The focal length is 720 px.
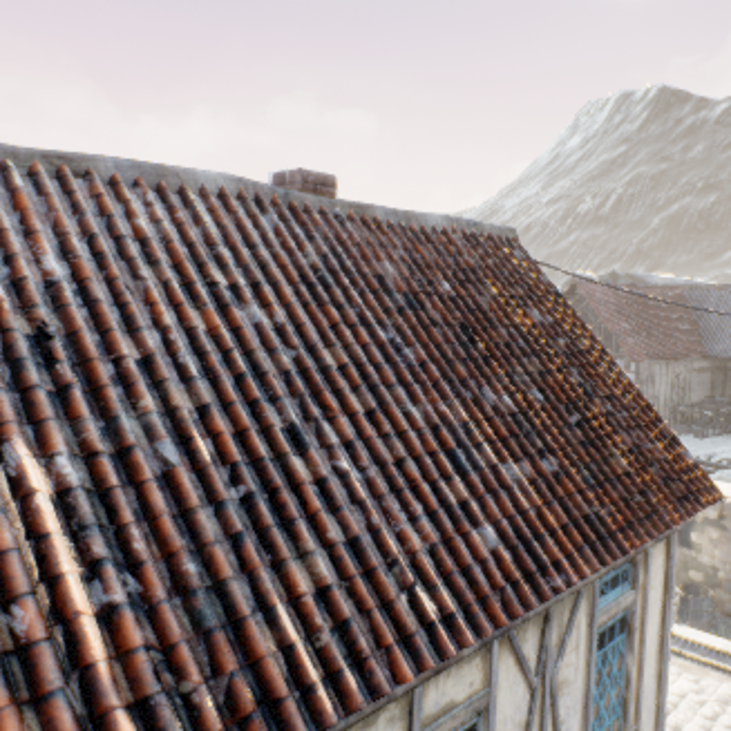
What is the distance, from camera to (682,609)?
18.1m

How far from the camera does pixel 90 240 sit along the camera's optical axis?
509 centimetres

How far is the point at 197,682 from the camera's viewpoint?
3407 millimetres

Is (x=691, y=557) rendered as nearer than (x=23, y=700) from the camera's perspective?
No

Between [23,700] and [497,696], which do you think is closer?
[23,700]

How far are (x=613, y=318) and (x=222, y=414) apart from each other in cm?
2516

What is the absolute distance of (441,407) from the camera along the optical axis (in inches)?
232

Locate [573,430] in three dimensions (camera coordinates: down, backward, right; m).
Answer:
(0.64, -6.84, 2.07)

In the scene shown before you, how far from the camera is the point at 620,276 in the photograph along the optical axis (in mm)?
49201

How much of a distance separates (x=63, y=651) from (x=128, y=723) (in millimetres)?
420

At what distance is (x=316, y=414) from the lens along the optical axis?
5.03 metres

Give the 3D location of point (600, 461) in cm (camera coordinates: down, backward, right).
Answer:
(93, -667, 228)

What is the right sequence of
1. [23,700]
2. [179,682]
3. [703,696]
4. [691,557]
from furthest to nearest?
[691,557]
[703,696]
[179,682]
[23,700]

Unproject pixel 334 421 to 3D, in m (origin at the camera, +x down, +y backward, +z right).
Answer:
(0.40, -5.12, -0.19)

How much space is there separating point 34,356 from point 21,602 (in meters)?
1.50

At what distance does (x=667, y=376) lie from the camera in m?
27.5

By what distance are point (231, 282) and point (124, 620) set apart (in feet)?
9.18

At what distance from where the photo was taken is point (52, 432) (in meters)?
3.92

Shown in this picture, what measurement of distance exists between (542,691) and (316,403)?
109 inches

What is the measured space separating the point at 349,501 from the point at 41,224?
2.73 metres

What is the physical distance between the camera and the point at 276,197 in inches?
264

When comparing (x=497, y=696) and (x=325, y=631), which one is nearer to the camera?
(x=325, y=631)

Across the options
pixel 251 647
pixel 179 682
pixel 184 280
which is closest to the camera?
pixel 179 682
